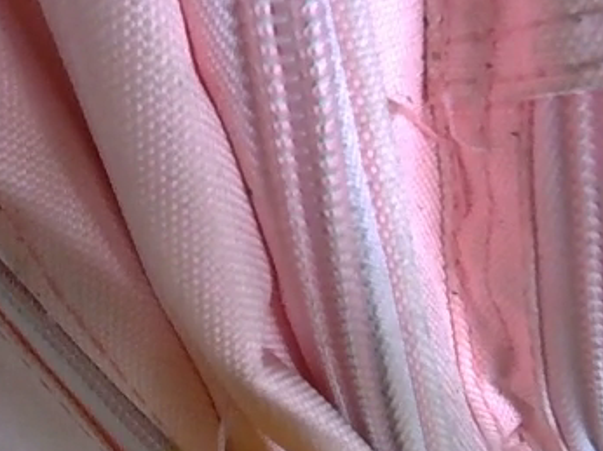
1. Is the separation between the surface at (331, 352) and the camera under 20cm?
Yep
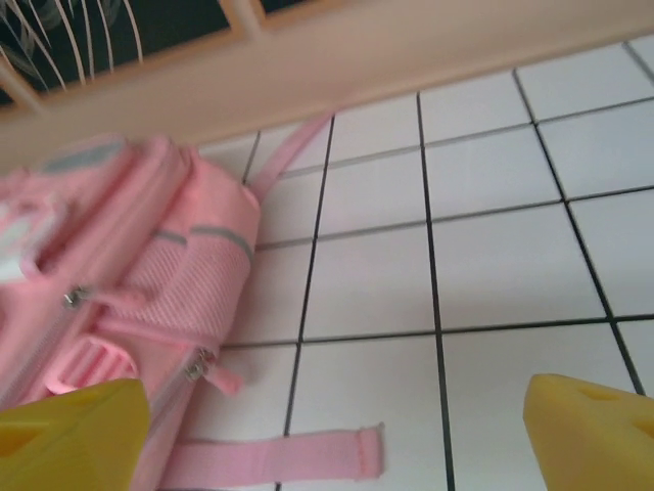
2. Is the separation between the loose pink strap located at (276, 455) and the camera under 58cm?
Yep
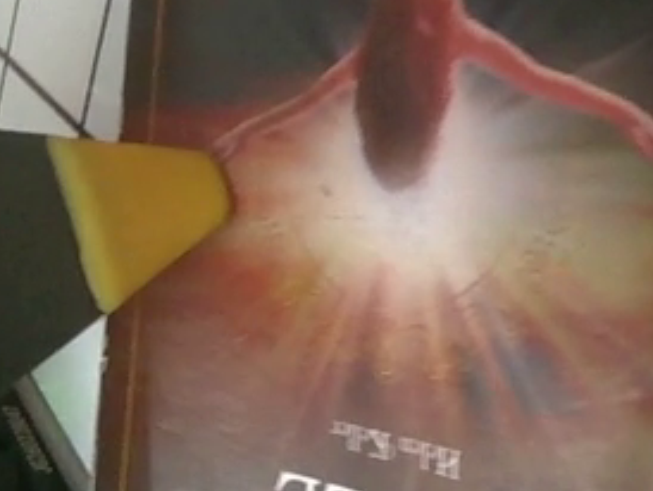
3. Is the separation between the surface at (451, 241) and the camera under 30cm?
Yep
